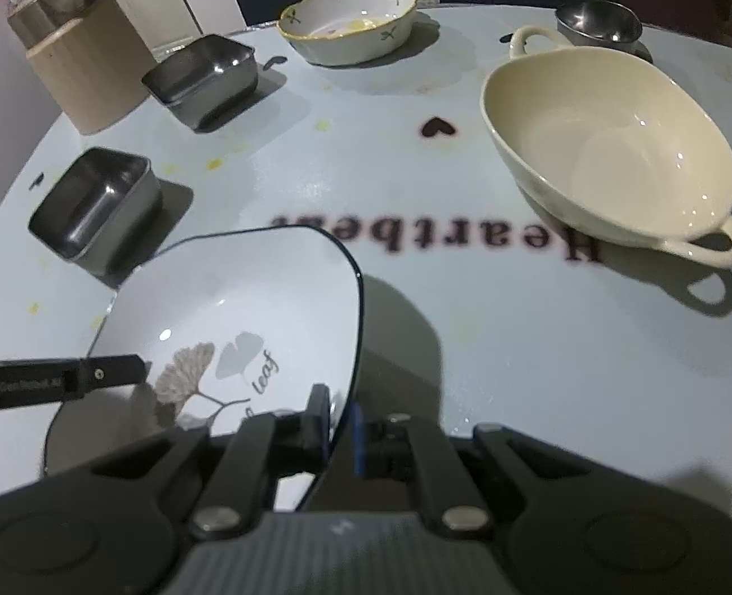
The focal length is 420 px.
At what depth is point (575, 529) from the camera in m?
0.05

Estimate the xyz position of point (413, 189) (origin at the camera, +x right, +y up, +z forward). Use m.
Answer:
(0.033, 0.073, 0.277)

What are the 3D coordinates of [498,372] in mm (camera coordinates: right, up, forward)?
(69, -39, 206)

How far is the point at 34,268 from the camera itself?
0.33 m

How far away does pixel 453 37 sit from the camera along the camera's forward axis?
0.37 meters

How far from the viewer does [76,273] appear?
1.006ft

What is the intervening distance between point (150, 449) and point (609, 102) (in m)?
0.35

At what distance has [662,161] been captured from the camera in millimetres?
222

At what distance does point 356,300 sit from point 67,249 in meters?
0.33

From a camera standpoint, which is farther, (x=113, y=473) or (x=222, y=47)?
(x=222, y=47)

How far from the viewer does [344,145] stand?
31.2 centimetres

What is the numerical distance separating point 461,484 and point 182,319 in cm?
18.9

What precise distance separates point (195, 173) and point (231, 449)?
12.54 inches

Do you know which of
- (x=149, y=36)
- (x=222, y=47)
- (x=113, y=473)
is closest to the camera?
(x=113, y=473)

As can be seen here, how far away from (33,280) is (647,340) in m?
0.51

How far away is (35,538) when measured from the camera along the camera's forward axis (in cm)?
3.8

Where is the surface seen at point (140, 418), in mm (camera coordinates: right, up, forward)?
(-118, -64, 191)

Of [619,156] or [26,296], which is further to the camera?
[26,296]

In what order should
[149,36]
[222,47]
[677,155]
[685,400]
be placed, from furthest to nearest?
1. [149,36]
2. [222,47]
3. [677,155]
4. [685,400]

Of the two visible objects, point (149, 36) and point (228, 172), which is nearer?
point (228, 172)

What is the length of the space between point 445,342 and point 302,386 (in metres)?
0.08

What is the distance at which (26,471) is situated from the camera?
222 mm

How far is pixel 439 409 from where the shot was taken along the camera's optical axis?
20.2cm
